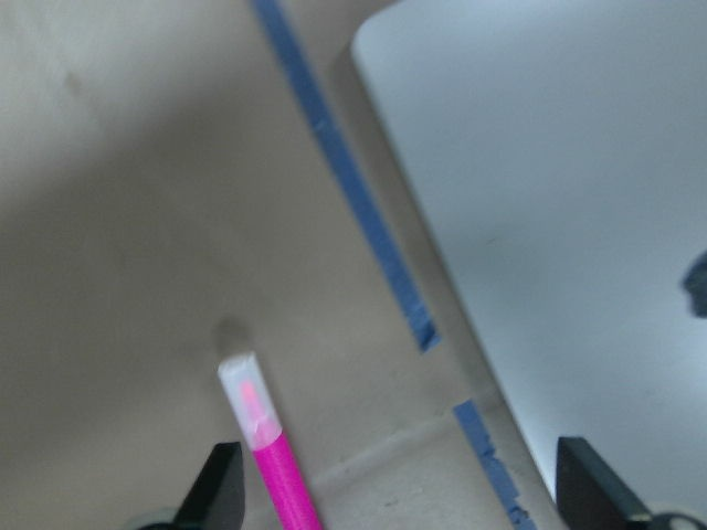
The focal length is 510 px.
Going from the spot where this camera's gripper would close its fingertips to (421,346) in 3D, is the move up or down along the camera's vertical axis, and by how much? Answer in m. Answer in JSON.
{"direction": "up", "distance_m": 0.023}

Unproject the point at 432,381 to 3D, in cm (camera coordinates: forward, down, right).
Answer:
(22.8, 5.1, 3.4)

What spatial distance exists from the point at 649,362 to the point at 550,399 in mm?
48

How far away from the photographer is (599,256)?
0.215 metres

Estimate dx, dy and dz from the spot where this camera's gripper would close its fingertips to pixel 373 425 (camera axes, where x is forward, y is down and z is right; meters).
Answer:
(0.070, 0.014, -0.005)

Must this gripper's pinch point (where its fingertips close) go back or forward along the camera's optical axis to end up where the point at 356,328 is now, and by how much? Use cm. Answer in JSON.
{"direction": "forward", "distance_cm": 5.8}

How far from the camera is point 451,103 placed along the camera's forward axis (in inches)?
7.65

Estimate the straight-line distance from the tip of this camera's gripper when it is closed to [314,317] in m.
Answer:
0.072

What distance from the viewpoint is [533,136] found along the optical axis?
0.200m

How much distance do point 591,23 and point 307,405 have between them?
191 millimetres

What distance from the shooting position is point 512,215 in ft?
0.678

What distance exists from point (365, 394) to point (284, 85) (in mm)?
132

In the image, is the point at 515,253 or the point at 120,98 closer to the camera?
the point at 120,98

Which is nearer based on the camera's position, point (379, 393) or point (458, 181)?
point (458, 181)

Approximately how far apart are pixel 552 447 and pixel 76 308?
21.4 cm

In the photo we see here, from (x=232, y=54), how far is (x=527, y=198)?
0.126 metres

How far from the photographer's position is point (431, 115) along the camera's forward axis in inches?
7.67

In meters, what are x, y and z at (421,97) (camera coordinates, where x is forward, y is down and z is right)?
(0.193, -0.064, 0.024)

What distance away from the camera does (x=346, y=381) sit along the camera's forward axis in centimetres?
22.3

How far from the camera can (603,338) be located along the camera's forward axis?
22.5cm

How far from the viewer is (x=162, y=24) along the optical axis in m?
0.182

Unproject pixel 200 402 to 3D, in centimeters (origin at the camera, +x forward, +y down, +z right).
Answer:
(21.8, 5.8, -6.6)

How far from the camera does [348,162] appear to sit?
0.201 m

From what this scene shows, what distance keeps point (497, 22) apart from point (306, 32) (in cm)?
7.1

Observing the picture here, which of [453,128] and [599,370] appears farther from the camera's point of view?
[599,370]
